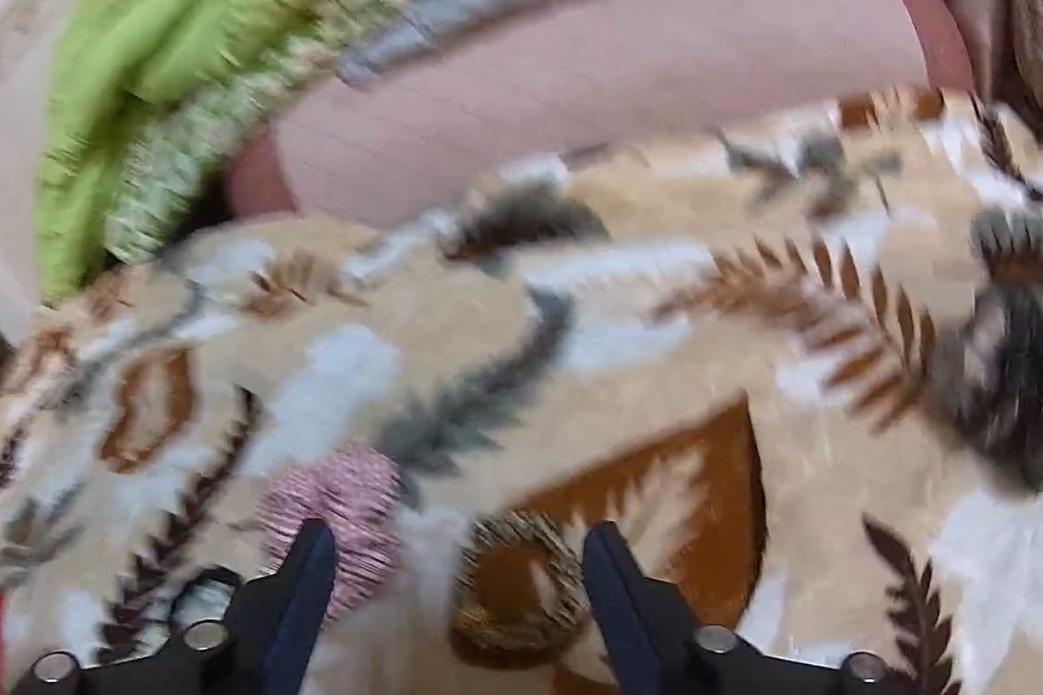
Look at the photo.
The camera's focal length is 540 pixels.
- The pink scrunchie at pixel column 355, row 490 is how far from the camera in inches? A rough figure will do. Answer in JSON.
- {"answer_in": 10}
